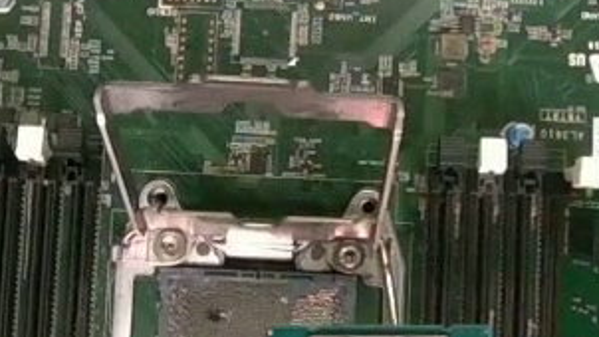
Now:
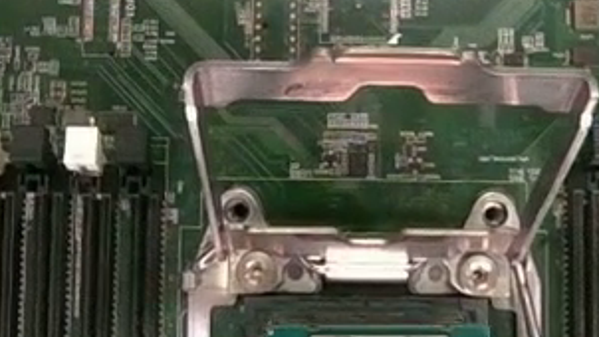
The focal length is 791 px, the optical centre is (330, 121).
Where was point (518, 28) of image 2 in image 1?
[396, 56]
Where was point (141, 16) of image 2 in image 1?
[87, 37]
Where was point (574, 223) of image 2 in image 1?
[432, 216]
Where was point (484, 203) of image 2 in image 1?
[361, 198]
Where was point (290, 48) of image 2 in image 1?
[207, 66]
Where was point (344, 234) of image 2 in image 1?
[239, 219]
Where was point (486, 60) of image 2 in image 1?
[368, 81]
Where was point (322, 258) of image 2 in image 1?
[223, 238]
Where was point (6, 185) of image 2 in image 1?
out of view
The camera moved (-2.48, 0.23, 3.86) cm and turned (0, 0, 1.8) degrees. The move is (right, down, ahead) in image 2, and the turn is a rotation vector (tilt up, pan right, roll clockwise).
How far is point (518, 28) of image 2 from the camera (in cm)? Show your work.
Same point in image 1: (396, 56)
Lens distortion: small
Corrected for the turn = (396, 56) rotated by (0, 0, -1.8) degrees = (394, 54)
Shift in x = 394 - 518 = -124 px
Pixels from centre = 394 - 330 = 64 px
Depth = (focal length · move right - pixels from centre · move ahead) / shift = (791 · (-2.48) - 64 · 3.86) / (-124) = (-1961.68 - 247.04) / (-124) = -2208.72 / (-124) = 17.8 cm
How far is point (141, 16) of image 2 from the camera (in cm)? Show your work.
Same point in image 1: (87, 37)
Lens distortion: small
Corrected for the turn = (87, 37) rotated by (0, 0, -1.8) degrees = (84, 45)
Shift in x = 84 - 141 = -57 px
Pixels from centre = 84 - 330 = -246 px
Depth = (focal length · move right - pixels from centre · move ahead) / shift = (791 · (-2.48) - (-246) · 3.86) / (-57) = (-1961.68 - (-949.56)) / (-57) = -1012.12 / (-57) = 17.8 cm
